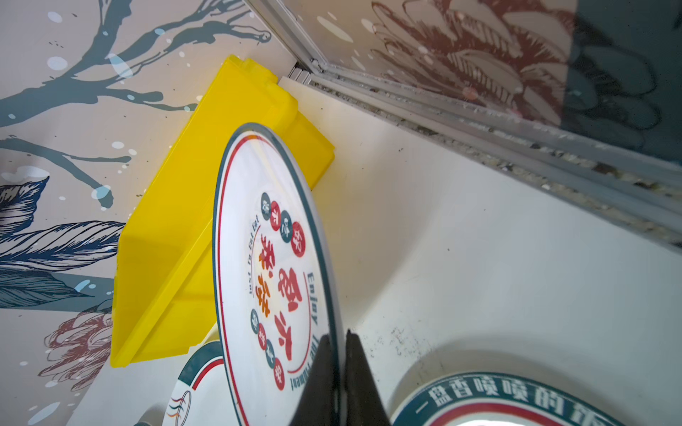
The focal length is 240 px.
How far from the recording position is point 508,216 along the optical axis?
183mm

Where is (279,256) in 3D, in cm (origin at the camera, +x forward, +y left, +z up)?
(15.1, 3.8, -2.8)

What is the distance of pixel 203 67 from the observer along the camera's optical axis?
1.337 feet

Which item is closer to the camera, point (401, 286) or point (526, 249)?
point (526, 249)

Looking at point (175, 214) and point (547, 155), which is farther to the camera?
point (175, 214)

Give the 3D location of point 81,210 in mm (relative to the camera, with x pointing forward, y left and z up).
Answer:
(412, 446, -2)

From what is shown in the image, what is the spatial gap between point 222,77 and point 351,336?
0.418 meters

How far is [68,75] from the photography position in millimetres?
332

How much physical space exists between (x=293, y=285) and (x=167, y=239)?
17.96 inches

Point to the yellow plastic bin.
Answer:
(155, 295)

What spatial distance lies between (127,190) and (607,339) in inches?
24.65

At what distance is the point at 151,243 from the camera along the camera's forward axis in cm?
45.4

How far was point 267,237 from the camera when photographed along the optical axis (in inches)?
6.46

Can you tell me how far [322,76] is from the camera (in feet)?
1.537

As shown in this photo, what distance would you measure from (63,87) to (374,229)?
46.6 centimetres

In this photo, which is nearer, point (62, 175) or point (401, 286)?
point (401, 286)

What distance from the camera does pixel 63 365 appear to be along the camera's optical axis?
0.516 m

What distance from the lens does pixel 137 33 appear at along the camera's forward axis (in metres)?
0.347
